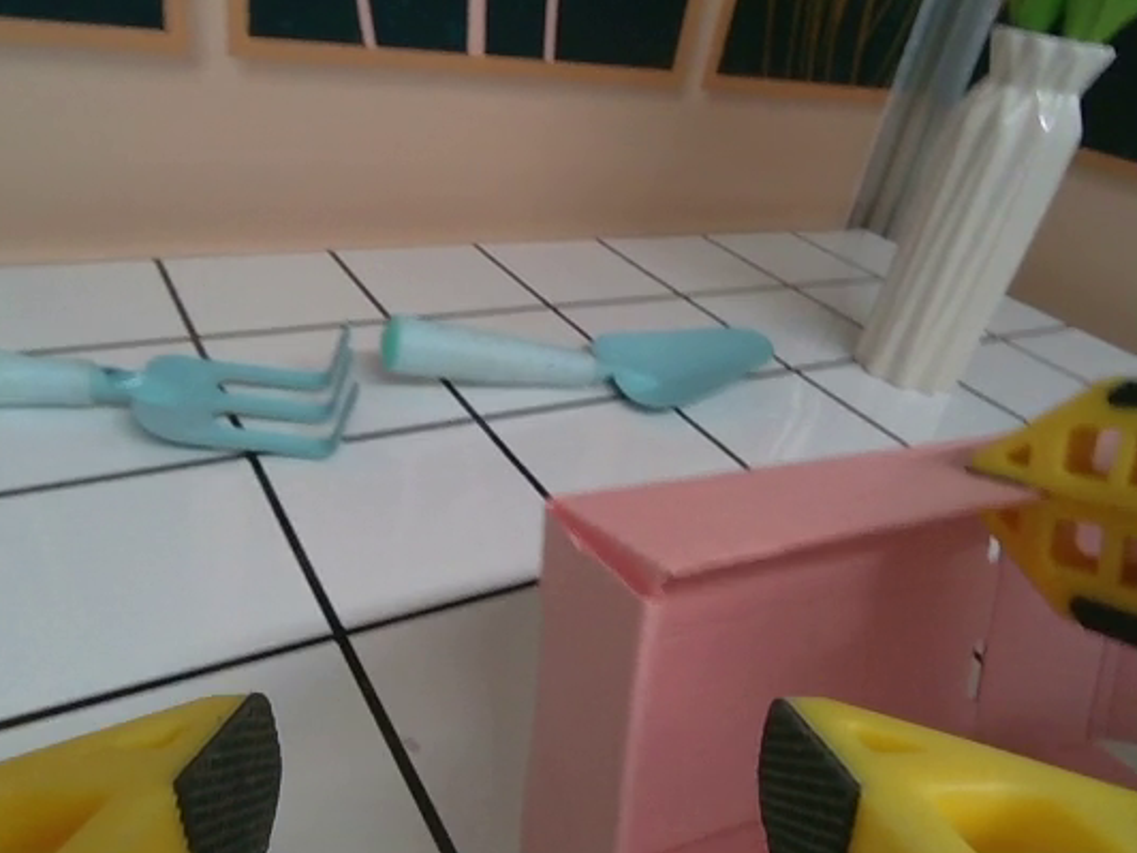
Grasp planning: width of the ribbed white vase (inches)? Digits only. 2.4
How far away does the pink box sit from the point where this was shot (inches)? Digits only. 8.2
The ribbed white vase, length end to end (inches)? Digits only. 7.1
closest to cam between the blue hand fork and the ribbed white vase? blue hand fork
